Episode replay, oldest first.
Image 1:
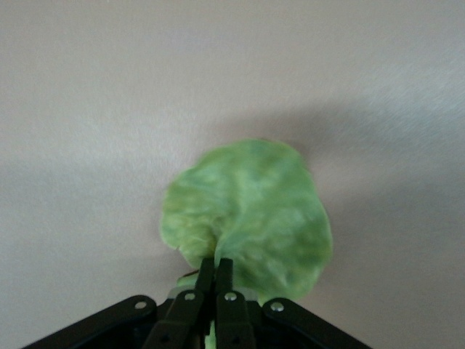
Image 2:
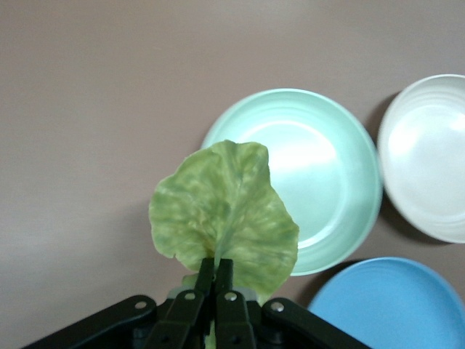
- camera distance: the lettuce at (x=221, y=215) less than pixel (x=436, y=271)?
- yes
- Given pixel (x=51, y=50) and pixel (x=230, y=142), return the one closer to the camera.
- pixel (x=230, y=142)
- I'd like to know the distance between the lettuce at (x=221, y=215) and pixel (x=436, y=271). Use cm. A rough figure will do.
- 32cm
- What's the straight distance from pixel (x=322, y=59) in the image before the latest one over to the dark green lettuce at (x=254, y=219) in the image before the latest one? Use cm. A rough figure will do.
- 9cm
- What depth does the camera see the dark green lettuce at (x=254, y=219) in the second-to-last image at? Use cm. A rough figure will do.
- 15cm
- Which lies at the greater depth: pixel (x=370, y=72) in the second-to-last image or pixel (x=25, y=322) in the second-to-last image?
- pixel (x=25, y=322) in the second-to-last image
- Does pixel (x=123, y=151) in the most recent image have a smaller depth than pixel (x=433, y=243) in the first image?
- no
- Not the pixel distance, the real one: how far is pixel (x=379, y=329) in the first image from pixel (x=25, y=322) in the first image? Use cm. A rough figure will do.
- 23cm
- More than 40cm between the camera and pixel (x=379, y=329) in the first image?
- no
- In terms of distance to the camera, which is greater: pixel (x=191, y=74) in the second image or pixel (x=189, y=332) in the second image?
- pixel (x=191, y=74) in the second image
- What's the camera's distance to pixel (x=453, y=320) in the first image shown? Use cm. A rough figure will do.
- 17cm
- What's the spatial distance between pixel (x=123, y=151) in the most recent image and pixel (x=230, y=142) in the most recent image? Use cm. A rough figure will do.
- 19cm
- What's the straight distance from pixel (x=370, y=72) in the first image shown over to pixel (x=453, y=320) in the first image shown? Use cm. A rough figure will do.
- 15cm
